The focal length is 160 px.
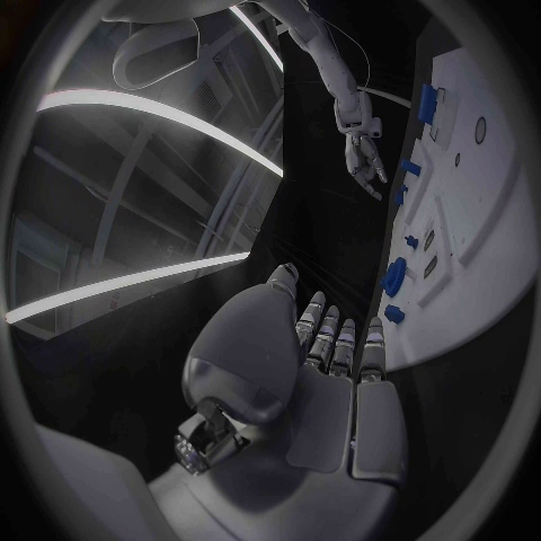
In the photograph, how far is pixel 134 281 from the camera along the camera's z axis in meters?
1.027
